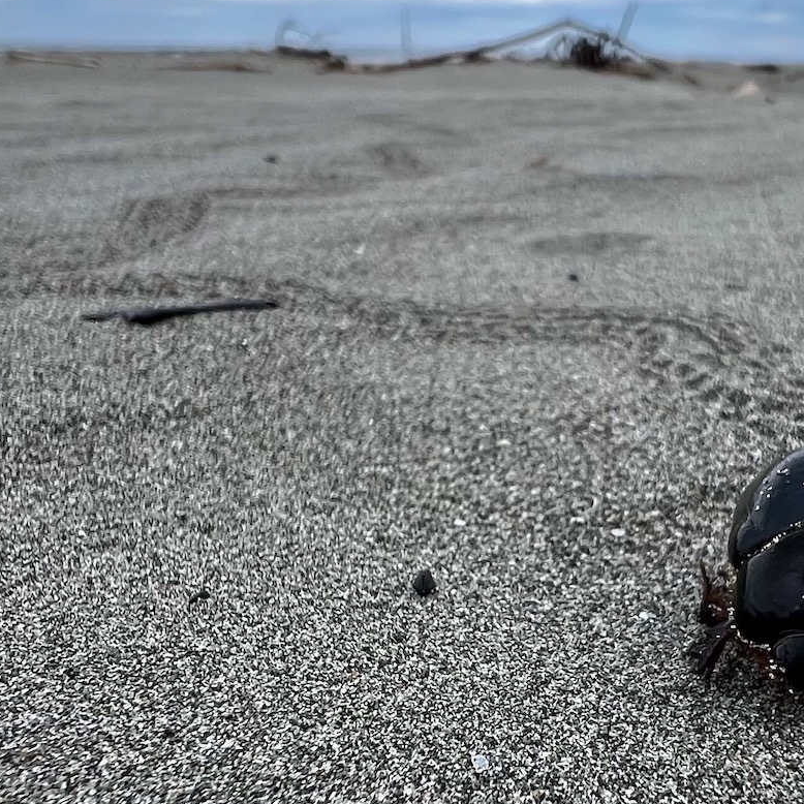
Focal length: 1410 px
### which is deeper the spot at pixel x=728, y=738 or the small dark debris on sand @ x=179, y=311
The small dark debris on sand @ x=179, y=311

### Range to the spot at pixel x=288, y=673?
Approximately 22.4 cm

### What distance is the spot at pixel x=436, y=724 from the camera at?
Approximately 21.2 cm

### Depth to the spot at pixel x=309, y=711, please.
Approximately 21.5 cm

